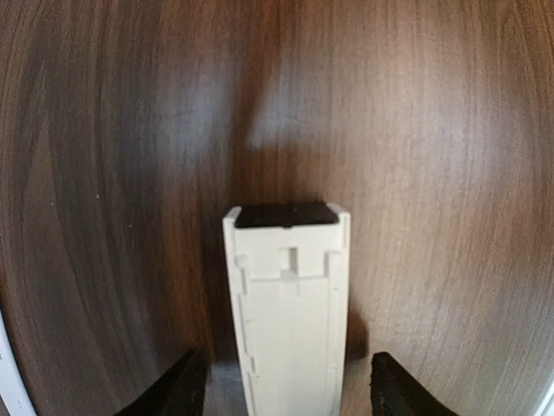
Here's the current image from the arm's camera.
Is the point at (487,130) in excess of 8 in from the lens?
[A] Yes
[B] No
[B]
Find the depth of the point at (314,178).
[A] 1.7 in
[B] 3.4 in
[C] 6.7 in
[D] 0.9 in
[B]
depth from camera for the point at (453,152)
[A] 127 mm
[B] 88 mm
[B]
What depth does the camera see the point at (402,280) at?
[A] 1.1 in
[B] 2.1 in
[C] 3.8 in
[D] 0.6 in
[C]
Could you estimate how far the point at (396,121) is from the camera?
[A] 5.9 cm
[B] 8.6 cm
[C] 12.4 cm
[B]
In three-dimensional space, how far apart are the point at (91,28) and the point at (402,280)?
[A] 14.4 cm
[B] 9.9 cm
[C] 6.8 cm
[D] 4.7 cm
[A]
